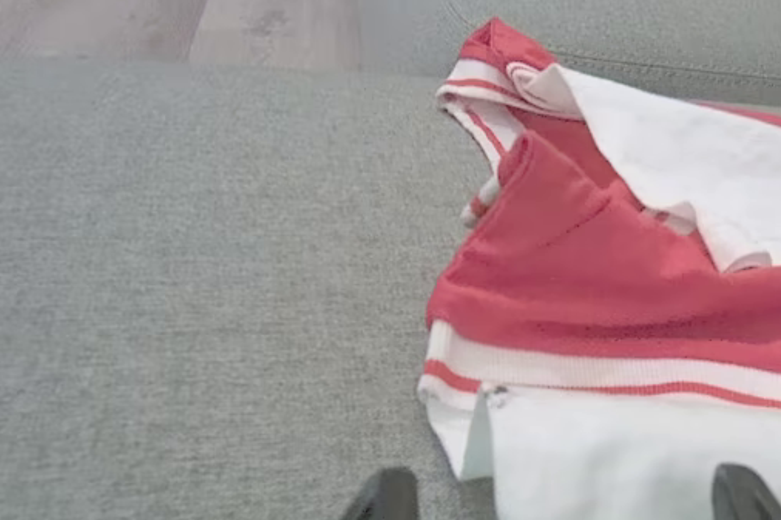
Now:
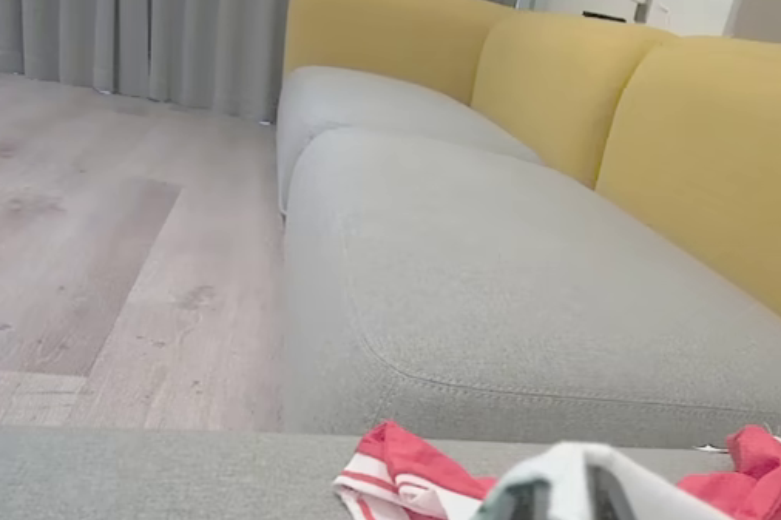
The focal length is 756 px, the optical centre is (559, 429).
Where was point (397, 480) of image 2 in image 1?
[508, 69]
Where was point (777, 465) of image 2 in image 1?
out of view
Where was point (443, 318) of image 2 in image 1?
out of view
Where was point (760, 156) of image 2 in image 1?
out of view
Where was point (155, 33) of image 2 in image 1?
out of view
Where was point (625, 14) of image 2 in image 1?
out of view
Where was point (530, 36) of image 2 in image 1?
out of view
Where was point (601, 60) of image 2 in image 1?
out of view
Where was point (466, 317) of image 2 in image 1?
out of view
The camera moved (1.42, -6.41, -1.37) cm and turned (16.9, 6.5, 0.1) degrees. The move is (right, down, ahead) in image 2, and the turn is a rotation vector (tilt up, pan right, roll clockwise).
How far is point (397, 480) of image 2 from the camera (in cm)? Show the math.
In image 1: (508, 69)
Lens distortion: small
With the camera's turn undone = (508, 69) rotated by (-16.9, -6.5, -0.1) degrees = (428, 313)
Shift in y = 313 − 480 = -167 px
Pixels from centre = 313 − 429 = -116 px
Depth = (focal length × move down − pixels from centre × move ahead) / shift = (756 × (-6.41) − (-116) × (-1.37)) / (-167) = (-4845.96 − 158.92) / (-167) = -5004.88 / (-167) = 30.0 cm
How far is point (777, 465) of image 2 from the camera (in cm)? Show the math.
In image 1: out of view, so can't triangulate
Depth ≈ 37.5 cm
